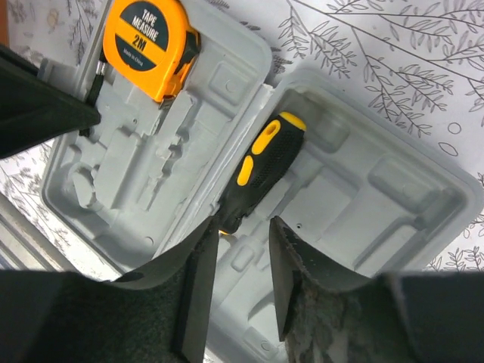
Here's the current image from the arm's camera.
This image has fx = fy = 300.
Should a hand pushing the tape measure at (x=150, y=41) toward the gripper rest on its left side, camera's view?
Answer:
yes
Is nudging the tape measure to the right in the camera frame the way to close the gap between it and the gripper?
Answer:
yes
